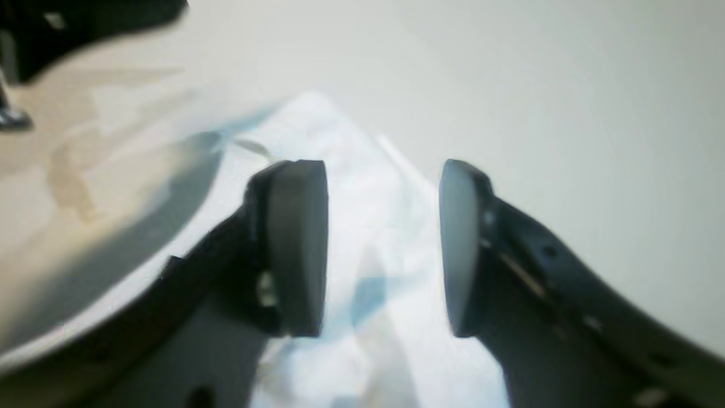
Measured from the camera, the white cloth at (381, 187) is 27.7 centimetres away.
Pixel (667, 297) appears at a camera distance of 23.7 centimetres.
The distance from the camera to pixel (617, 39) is 32.3 centimetres.
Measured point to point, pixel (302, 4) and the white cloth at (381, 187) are 17.7 centimetres apart.
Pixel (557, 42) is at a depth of 32.3 centimetres.
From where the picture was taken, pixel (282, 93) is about 31.2 centimetres away.
